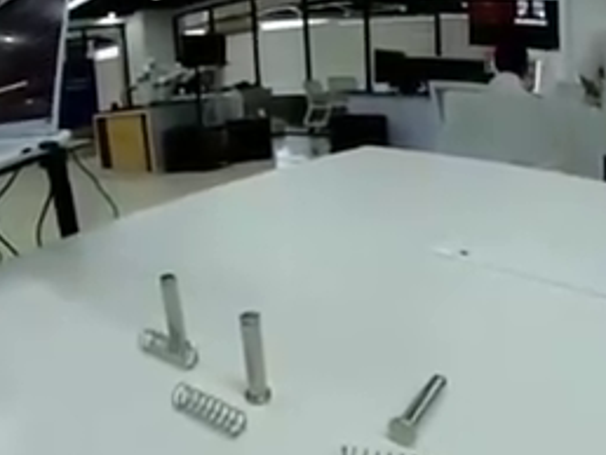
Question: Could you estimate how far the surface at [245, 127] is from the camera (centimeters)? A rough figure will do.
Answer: 566 centimeters

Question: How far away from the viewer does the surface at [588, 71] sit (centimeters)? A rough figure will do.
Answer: 201 centimeters

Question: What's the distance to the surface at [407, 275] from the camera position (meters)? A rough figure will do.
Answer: 0.48 meters

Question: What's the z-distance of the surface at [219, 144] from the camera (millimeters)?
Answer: 5470 millimeters

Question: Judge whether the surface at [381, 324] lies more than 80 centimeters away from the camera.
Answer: no

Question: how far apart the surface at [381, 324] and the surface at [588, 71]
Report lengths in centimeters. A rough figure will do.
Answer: 224 centimeters

